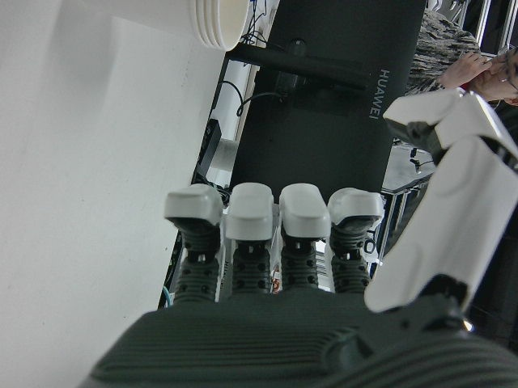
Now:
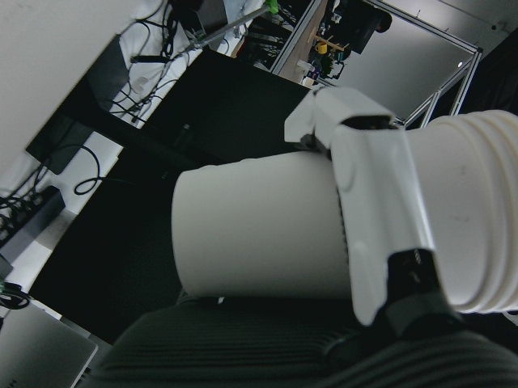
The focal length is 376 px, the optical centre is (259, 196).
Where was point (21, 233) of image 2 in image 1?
[205, 157]
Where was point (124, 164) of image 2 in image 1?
[262, 85]
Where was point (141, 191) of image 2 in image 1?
[281, 100]
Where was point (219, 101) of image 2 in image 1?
[318, 13]
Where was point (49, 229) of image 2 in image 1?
[217, 152]
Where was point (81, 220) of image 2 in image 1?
[246, 133]
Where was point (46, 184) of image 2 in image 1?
[210, 118]
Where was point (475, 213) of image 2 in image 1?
out of view
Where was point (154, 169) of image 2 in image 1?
[286, 81]
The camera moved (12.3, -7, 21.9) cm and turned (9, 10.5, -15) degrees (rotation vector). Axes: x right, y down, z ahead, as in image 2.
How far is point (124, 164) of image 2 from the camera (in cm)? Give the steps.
In image 1: (262, 85)
Lens distortion: small
Without the rotation = (262, 85) rotated by (-9, -10.5, 15) degrees = (215, 141)
Parallax in x = 215 - 124 = 91 px
Pixels from centre = 215 - 259 = -44 px
Depth = (focal length · move right - pixels from centre · move ahead) / parallax = (376 · 12.3 - (-44) · 21.9) / 91 = (4624.8 - (-963.6)) / 91 = 5588.4 / 91 = 61.4 cm
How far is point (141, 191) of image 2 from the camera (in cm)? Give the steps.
In image 1: (281, 100)
Lens distortion: small
Without the rotation = (281, 100) rotated by (-9, -10.5, 15) degrees = (229, 160)
Parallax in x = 229 - 141 = 88 px
Pixels from centre = 229 - 259 = -30 px
Depth = (focal length · move right - pixels from centre · move ahead) / parallax = (376 · 12.3 - (-30) · 21.9) / 88 = (4624.8 - (-657)) / 88 = 5281.8 / 88 = 60.0 cm
